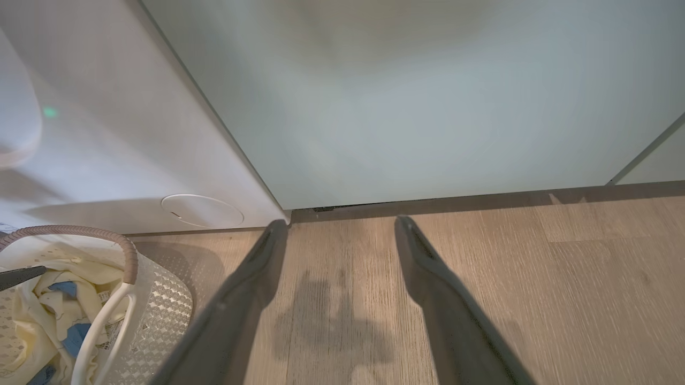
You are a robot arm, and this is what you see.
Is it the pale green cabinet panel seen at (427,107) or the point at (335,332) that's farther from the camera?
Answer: The point at (335,332).
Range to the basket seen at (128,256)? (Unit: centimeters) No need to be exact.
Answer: Approx. 29 centimeters.
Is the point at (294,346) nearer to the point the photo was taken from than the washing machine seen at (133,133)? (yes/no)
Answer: No.
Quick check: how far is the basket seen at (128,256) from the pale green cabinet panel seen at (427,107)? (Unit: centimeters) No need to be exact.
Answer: Approx. 35 centimeters.
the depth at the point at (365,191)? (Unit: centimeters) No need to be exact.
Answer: Approx. 32 centimeters.
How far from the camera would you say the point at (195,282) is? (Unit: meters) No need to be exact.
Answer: Approx. 0.42 meters.
